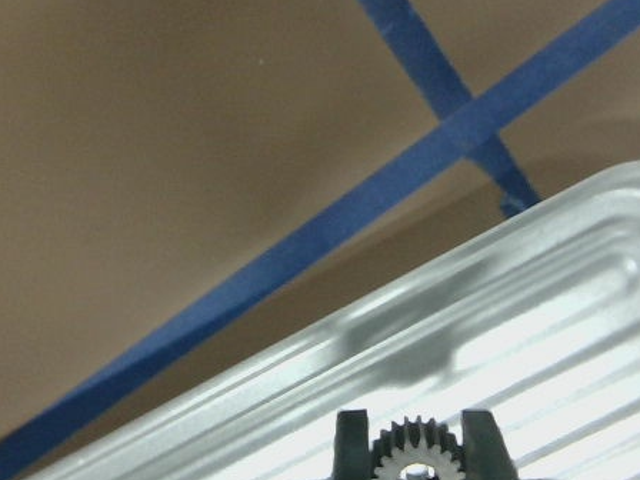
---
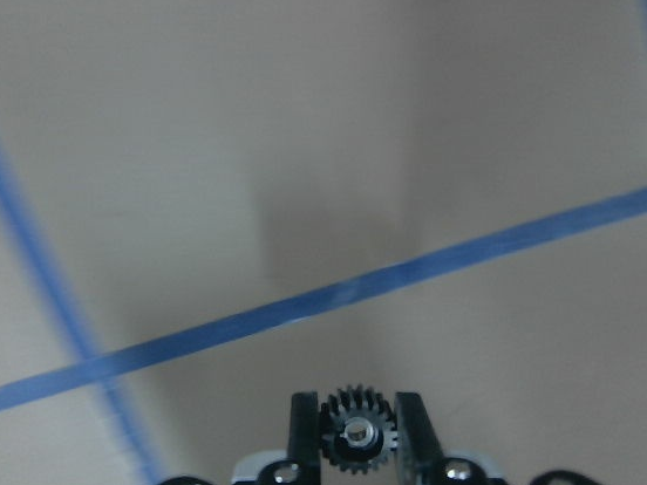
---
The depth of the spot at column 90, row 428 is 0.221 m.
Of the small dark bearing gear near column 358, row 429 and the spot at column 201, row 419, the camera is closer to the small dark bearing gear near column 358, row 429.
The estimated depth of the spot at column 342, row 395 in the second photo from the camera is 0.155 m.
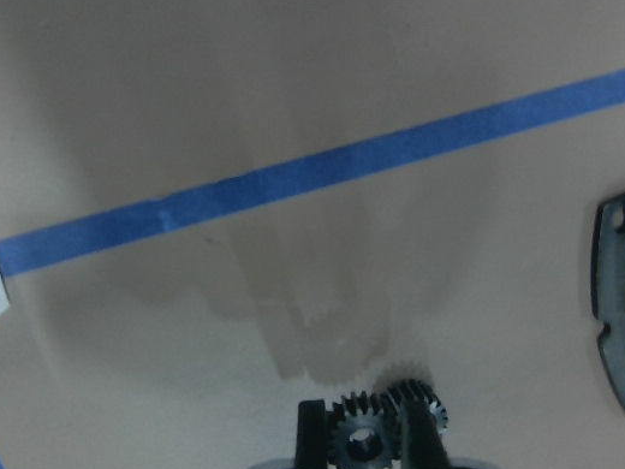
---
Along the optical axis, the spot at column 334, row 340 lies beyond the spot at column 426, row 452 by 0.044 m.
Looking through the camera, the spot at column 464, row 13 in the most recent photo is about 0.150 m away.
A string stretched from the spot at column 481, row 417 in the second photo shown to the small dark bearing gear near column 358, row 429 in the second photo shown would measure 0.108 m.
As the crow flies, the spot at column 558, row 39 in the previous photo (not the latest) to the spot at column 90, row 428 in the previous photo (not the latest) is 0.234 m.
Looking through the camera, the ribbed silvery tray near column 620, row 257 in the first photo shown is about 0.165 m away.
